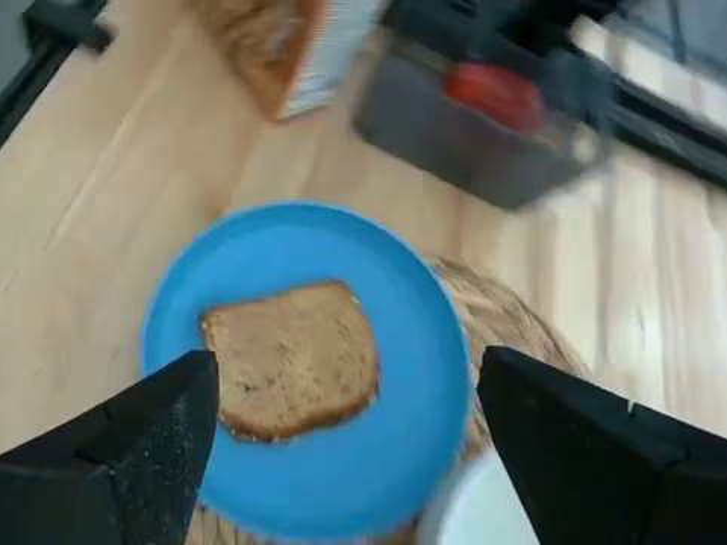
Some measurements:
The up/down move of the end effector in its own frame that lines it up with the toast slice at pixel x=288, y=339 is 8.2 cm down.
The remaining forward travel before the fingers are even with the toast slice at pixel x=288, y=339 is 16.4 cm.
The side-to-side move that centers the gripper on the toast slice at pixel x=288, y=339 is 2.4 cm left.
